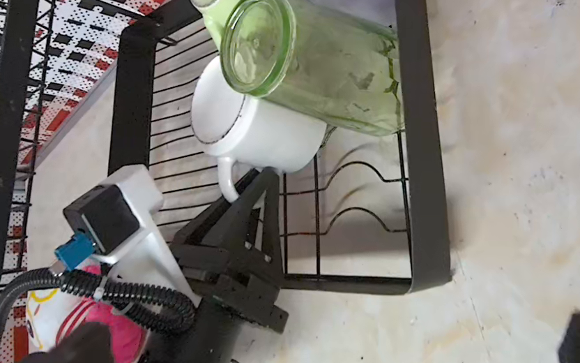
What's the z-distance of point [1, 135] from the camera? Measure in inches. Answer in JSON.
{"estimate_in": 12.6}
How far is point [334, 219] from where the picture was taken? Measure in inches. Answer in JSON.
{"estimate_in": 16.7}
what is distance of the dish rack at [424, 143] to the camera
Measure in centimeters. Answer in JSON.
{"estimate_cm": 33.2}
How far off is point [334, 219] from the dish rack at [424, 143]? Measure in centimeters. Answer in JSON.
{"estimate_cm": 12.2}
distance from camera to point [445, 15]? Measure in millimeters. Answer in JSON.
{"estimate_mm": 366}
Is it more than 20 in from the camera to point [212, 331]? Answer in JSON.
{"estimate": false}
